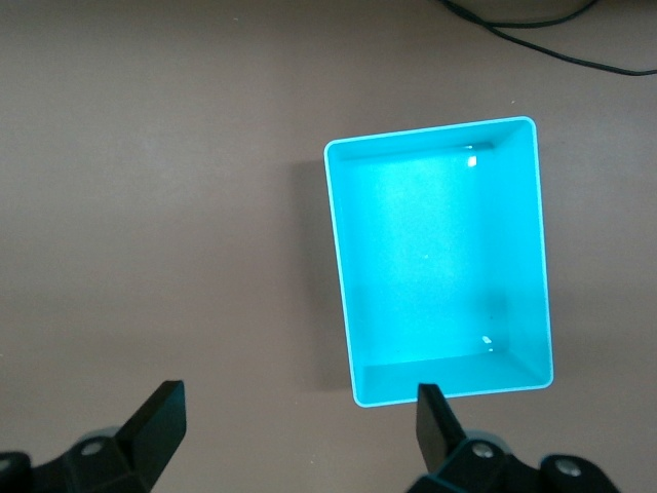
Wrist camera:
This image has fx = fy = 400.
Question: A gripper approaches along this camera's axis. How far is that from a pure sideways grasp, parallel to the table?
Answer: 84°

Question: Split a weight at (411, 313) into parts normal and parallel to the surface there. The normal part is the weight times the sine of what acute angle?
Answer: 90°

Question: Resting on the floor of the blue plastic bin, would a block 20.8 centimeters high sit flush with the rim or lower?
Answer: No

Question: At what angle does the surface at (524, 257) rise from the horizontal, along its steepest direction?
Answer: 85°

